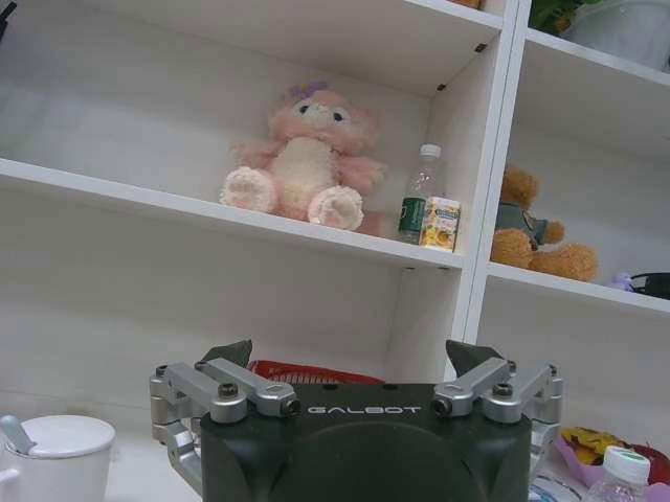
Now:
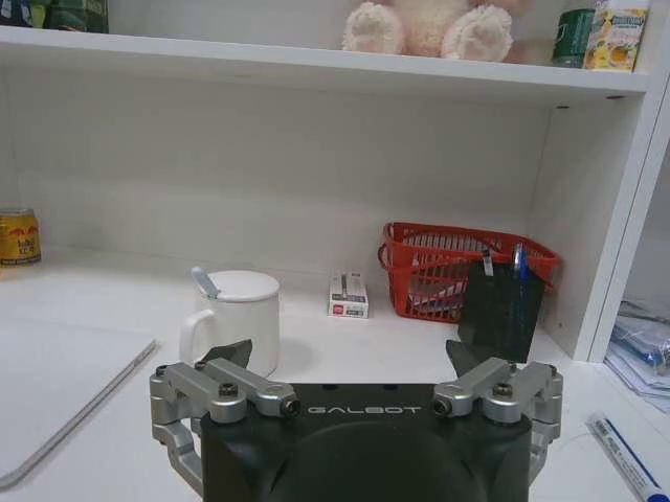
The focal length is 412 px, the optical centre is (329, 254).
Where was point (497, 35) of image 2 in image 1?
[351, 209]
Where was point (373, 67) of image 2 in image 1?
[244, 221]
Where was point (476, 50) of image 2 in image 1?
[335, 219]
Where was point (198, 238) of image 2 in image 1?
[34, 366]
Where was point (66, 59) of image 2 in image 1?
out of view
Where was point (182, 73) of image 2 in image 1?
[54, 194]
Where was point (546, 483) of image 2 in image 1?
out of view
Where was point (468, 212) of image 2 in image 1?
[331, 354]
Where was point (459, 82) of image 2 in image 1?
[320, 241]
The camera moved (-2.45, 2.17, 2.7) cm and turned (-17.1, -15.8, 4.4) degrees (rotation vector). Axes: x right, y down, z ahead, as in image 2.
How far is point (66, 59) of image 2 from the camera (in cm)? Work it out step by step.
Match in image 1: out of view, so can't triangulate
Depth ≈ 56.7 cm
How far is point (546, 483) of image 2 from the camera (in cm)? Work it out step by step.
Match in image 1: out of view, so can't triangulate
Depth ≈ 32.1 cm
